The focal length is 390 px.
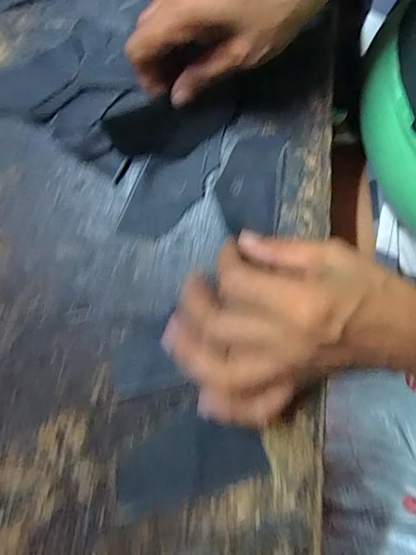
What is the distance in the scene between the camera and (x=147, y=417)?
0.276 metres

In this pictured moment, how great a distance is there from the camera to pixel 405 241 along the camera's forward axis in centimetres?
32.9

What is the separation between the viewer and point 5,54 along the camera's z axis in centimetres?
29.0

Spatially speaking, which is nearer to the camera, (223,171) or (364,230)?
(223,171)

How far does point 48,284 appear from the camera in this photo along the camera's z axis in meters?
0.289

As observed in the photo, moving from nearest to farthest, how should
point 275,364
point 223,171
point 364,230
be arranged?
point 275,364 → point 223,171 → point 364,230

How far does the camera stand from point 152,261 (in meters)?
0.278

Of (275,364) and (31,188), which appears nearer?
(275,364)

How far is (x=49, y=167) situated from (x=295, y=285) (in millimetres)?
195

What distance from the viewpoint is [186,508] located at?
0.275m

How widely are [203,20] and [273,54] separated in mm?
46

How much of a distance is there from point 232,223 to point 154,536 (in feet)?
0.614

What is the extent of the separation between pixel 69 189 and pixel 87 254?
4.8 centimetres

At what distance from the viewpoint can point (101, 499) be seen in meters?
0.284

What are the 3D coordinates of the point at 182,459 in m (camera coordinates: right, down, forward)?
(-0.011, 0.100, 0.273)

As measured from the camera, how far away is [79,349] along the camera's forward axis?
0.937ft

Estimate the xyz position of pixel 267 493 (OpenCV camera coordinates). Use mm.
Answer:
(39, 119, 268)

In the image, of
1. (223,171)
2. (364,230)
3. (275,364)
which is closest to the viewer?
(275,364)

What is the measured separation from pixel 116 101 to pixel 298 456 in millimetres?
256

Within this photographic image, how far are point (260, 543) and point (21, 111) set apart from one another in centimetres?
32.0

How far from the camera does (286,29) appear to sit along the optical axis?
0.190m

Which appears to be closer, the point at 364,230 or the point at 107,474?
the point at 107,474

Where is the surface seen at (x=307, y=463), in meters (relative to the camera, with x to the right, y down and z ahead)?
(0.063, 0.103, 0.262)
